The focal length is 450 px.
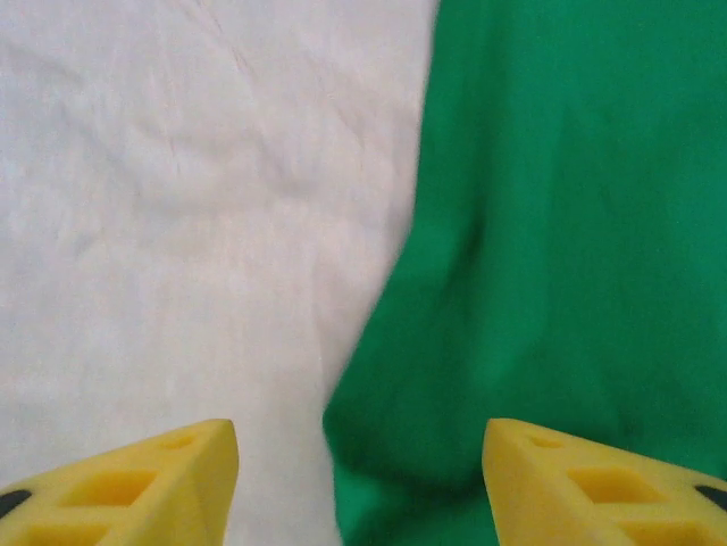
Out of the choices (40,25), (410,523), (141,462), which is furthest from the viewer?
(40,25)

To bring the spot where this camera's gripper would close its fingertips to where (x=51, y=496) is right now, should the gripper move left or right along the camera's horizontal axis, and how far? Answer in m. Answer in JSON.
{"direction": "left", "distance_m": 0.044}

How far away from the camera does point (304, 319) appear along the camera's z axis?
0.504 ft

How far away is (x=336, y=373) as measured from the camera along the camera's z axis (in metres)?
0.151

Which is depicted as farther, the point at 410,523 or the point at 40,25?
the point at 40,25

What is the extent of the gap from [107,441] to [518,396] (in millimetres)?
140

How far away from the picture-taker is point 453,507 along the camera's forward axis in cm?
14.3

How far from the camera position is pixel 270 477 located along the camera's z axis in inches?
5.83

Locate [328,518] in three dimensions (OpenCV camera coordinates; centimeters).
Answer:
(-0.9, 8.0, 14.6)

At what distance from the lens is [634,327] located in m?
0.148

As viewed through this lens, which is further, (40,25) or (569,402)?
(40,25)

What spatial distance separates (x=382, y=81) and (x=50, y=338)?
15.0 centimetres

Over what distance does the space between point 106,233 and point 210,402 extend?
7.1 cm

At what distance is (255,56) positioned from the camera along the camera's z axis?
16.5cm

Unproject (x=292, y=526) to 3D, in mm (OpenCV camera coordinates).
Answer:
(-21, 83, 146)

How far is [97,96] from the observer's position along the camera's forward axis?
0.541 ft

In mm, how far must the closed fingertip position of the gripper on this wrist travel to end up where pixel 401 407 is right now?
57

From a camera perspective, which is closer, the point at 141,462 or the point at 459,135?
the point at 141,462

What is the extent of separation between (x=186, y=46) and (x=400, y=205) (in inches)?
3.96

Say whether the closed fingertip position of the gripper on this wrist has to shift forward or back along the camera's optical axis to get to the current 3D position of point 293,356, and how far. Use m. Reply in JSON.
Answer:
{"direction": "forward", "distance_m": 0.059}

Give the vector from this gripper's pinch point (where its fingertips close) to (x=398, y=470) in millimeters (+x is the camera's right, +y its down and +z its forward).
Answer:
(13, 29, 53)

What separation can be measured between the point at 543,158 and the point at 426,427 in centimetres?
10.0

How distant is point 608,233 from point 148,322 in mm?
162

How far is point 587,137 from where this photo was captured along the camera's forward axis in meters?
0.155

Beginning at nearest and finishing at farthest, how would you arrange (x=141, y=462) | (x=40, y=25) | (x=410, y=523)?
(x=141, y=462), (x=410, y=523), (x=40, y=25)

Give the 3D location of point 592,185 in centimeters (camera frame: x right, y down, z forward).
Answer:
(8.2, -3.1, 15.4)

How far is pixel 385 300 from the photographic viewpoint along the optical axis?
0.503ft
